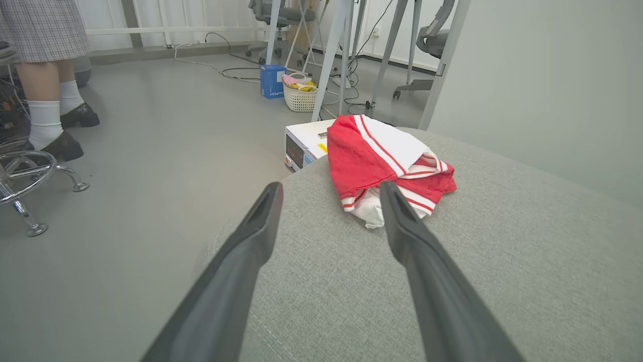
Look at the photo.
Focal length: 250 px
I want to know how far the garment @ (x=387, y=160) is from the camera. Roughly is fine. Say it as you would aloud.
two hundred eighty-nine millimetres

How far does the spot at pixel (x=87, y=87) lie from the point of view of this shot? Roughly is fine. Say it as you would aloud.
one thousand seven hundred twenty-two millimetres

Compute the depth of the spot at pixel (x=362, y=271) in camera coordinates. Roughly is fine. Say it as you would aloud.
two hundred thirty-six millimetres

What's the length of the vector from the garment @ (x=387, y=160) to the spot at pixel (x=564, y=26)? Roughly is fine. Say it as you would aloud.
five hundred fifty-four millimetres

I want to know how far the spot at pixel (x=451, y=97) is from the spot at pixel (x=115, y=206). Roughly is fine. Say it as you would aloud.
one thousand one hundred fourteen millimetres

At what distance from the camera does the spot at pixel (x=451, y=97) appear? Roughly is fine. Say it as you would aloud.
six hundred ninety-six millimetres

